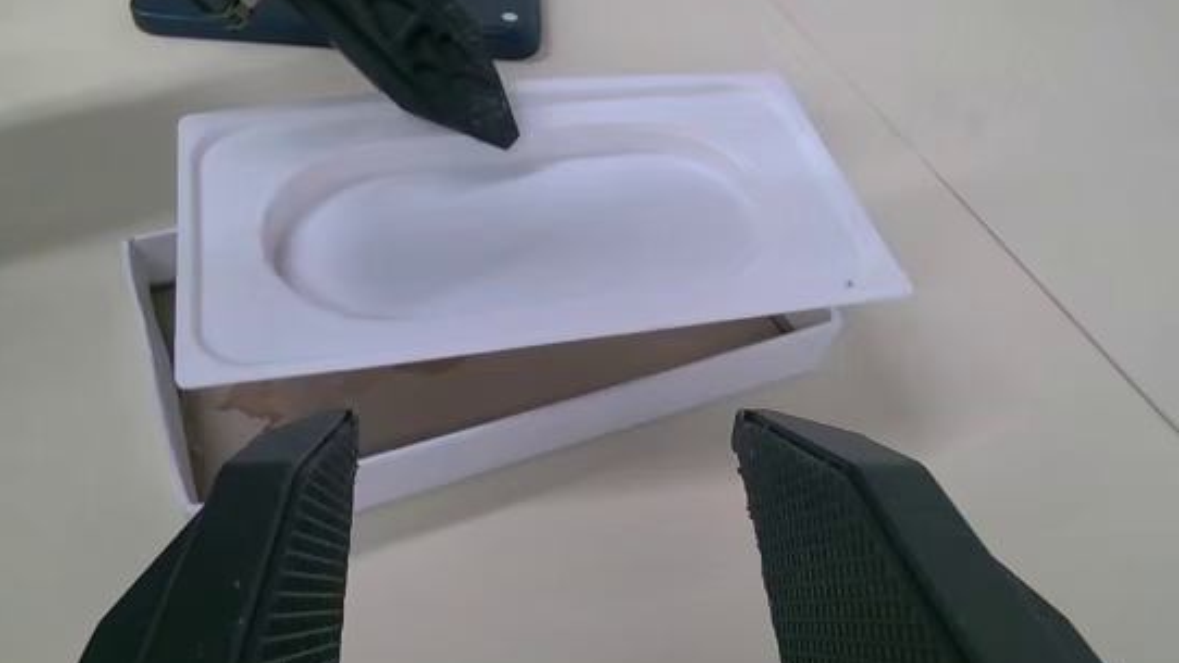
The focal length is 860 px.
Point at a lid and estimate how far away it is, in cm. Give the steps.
Location: (355, 238)
Edge pixels: (179, 253), (840, 174)
Size in the image = sqrt((840 - 179)**2 + (253 - 174)**2) = 666 px
True size ~ 17.0 cm
Distance = focal length * true size / size in the image = 860 * 17.0 / 666 = 22.0 cm
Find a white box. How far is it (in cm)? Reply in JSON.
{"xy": [451, 457], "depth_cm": 19.3}
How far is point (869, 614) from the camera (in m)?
0.070
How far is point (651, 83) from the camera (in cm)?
24.4
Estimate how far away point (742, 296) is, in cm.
20.0
